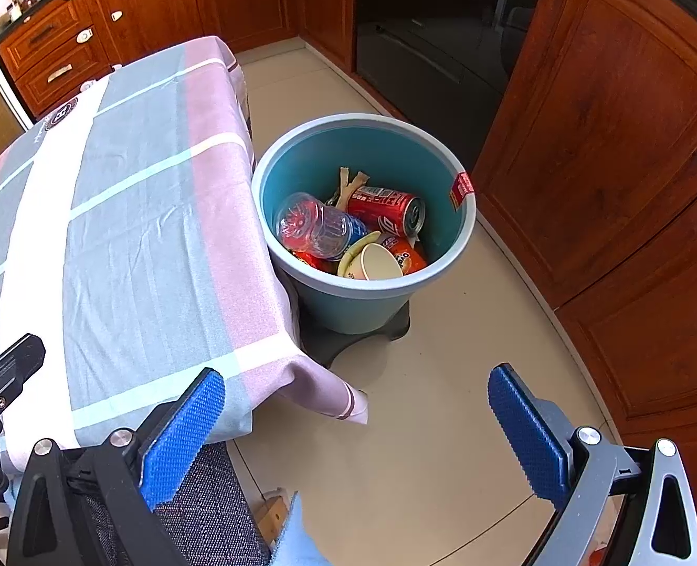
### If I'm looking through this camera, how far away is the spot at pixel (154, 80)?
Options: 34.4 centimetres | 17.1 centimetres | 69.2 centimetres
34.4 centimetres

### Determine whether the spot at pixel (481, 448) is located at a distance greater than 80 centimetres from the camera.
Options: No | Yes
No

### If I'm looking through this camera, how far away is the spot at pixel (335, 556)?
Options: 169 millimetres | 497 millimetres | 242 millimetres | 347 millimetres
497 millimetres

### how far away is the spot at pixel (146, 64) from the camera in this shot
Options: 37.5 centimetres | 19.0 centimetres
37.5 centimetres

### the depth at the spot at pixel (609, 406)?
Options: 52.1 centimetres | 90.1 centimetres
52.1 centimetres

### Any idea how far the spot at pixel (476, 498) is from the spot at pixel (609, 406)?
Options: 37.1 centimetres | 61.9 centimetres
37.1 centimetres

